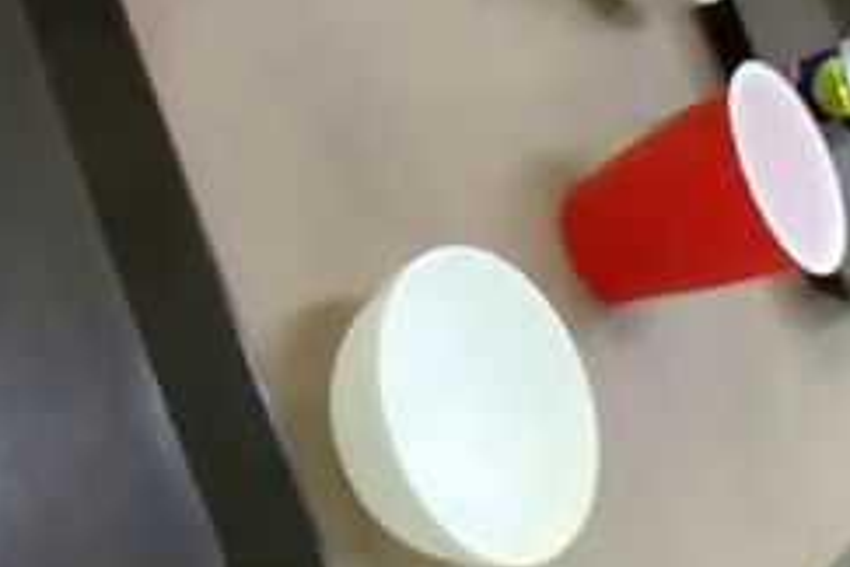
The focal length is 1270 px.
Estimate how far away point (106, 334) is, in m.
0.374
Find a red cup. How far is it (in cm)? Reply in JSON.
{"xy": [725, 197], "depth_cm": 52.0}
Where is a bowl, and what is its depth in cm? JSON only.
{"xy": [459, 383], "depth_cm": 43.5}
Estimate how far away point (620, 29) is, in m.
0.698
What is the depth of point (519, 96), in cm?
59.7
